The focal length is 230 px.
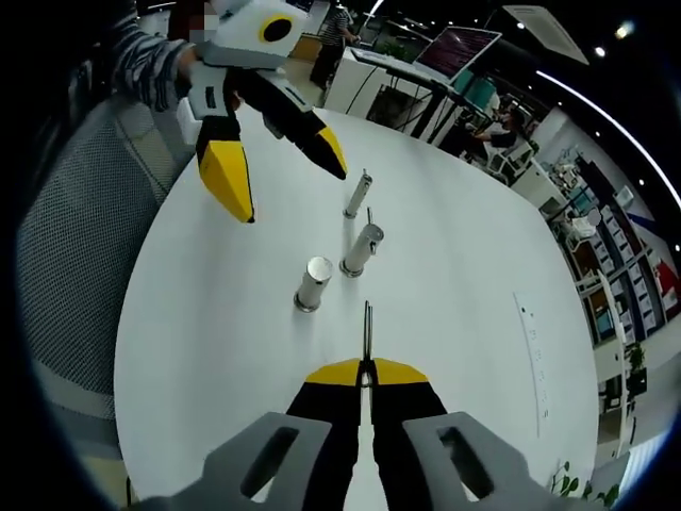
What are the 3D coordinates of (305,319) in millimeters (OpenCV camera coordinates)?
(-45, 55, 201)

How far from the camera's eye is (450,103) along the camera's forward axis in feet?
4.745

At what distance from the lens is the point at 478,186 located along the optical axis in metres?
0.528

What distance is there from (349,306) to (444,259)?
0.170 meters

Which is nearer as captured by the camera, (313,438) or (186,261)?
(313,438)

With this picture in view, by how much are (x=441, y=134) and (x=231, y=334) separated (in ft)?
7.453

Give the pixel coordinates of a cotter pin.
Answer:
[368,330]

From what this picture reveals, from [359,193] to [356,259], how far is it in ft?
0.278

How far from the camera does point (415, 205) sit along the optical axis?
35.6cm

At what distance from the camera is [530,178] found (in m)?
2.323

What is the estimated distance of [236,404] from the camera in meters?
0.138

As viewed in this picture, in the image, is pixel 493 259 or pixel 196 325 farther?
pixel 493 259

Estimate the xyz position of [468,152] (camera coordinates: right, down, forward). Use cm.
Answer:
(115.9, -109.1, 189.2)

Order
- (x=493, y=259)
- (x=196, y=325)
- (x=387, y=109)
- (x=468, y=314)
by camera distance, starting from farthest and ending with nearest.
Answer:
1. (x=387, y=109)
2. (x=493, y=259)
3. (x=468, y=314)
4. (x=196, y=325)

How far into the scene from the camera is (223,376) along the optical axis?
0.480ft

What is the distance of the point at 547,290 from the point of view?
42.0cm

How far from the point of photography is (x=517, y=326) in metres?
0.303

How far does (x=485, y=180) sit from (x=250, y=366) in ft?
2.430
